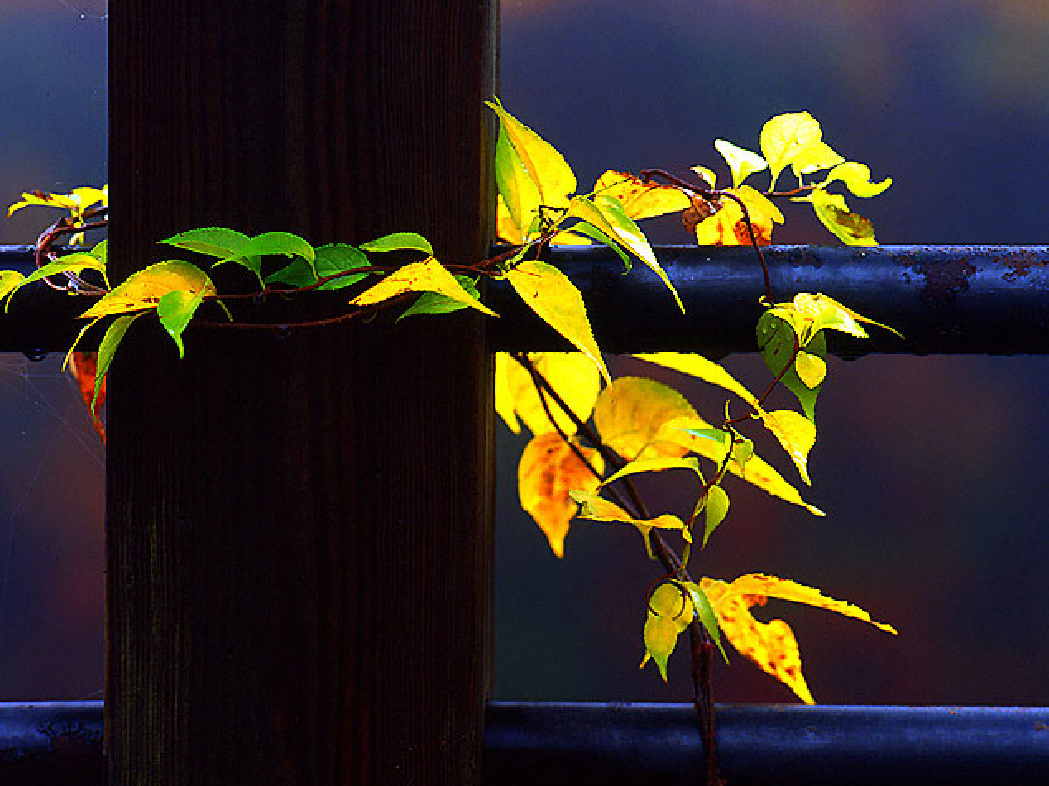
* **the yellow leaf at (775, 632) span across:** 3.5 centimeters
* **camera-to-vine stem at (667, 563) distance:** 49.3 centimeters
* **the yellow leaf at (775, 632) real-world length:** 7.9 centimeters
